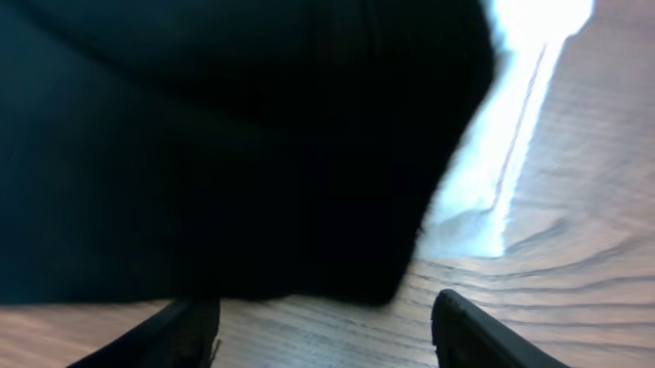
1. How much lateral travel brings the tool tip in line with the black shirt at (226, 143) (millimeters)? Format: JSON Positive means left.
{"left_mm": 49}
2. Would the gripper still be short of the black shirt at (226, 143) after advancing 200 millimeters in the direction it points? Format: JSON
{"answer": false}
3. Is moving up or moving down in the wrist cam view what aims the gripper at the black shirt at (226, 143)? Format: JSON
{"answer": "up"}
